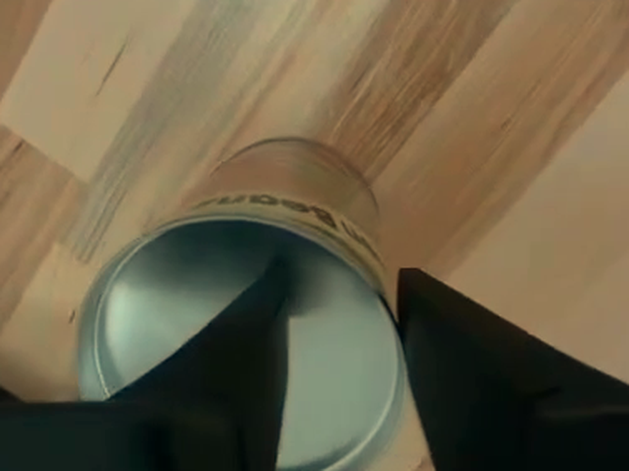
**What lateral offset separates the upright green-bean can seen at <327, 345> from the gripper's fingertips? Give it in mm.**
left 4 mm

